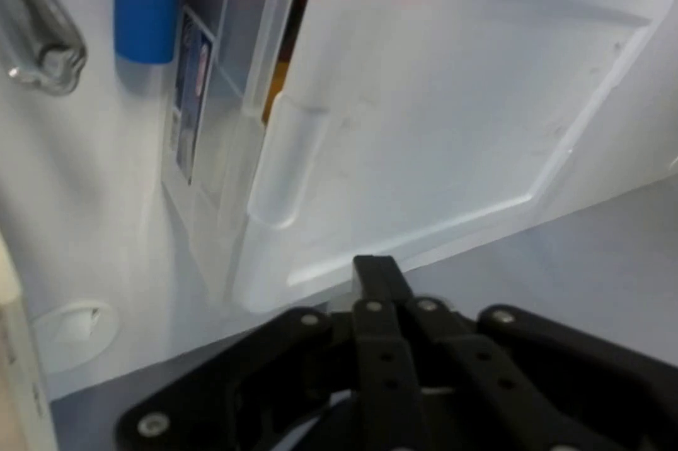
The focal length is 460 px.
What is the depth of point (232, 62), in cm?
19.8
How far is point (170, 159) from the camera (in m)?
0.292
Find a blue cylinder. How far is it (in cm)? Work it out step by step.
Location: (149, 39)
Edges: (114, 32), (174, 32)
Size in pixels = 174 − 114 = 60 px
True size ≈ 2.9 cm
Distance from the camera = focal length × true size / size in pixels = 460 × 2.9 / 60 = 22.2 cm
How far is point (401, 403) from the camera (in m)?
0.082
